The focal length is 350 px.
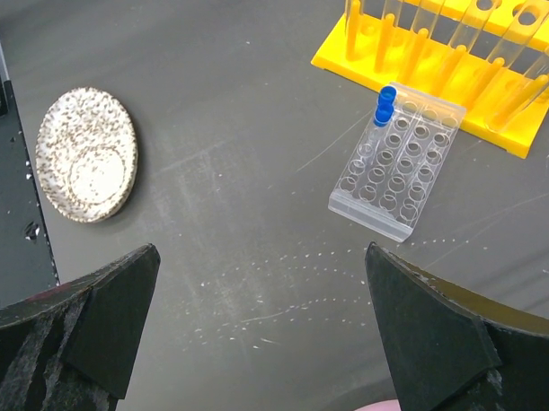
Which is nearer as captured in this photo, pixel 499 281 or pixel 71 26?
pixel 499 281

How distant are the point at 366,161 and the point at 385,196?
37mm

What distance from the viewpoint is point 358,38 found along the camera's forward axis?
385mm

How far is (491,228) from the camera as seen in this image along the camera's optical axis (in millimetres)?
323

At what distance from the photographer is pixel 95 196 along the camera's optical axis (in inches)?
14.44

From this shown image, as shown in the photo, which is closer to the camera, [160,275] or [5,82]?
[160,275]

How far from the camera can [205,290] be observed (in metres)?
0.332

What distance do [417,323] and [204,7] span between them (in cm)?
45.7

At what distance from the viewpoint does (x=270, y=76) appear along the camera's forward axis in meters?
0.396

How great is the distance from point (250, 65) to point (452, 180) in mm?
250

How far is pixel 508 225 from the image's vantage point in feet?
1.056

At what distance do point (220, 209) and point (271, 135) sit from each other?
0.096 meters

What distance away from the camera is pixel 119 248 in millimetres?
353

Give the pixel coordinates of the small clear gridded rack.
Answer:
(398, 164)

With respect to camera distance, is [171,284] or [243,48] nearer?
[171,284]

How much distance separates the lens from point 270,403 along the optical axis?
0.974 feet

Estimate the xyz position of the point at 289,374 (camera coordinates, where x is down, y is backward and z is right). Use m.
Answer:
(0.146, -0.302, 0.013)

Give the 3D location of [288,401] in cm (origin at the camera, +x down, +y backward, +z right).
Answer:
(16.7, -29.6, 1.2)
